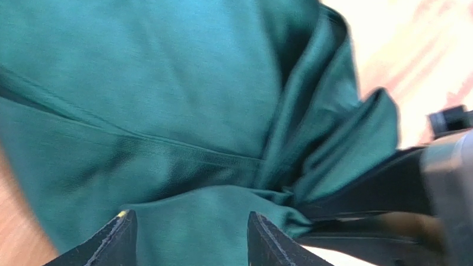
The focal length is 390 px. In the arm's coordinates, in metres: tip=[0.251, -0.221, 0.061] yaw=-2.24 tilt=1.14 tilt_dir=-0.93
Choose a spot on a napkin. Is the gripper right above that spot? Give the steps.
Napkin: pixel (165, 73)
Where the gripper would land: (159, 228)
Error right in the image ≈ 0.009 m
Error up in the image ≈ 0.085 m
Image right, in the arm's axes = (cos(yaw), sin(yaw)) = (cos(-2.24), sin(-2.24)) = (-0.620, -0.784)
Image up, in the arm's axes = (-sin(yaw), cos(yaw)) = (0.784, -0.620)
Move = error right × image right + error up × image up = 0.009 × (-0.620, -0.784) + 0.085 × (0.784, -0.620) = (0.061, -0.060) m
Target = tip + move = (0.251, -0.221) + (0.061, -0.060) = (0.312, -0.281) m
Length of the move = √(0.061² + (-0.060)²) = 0.086 m
Lined up (within 0.02 m)? 0.086 ≥ 0.02, so no
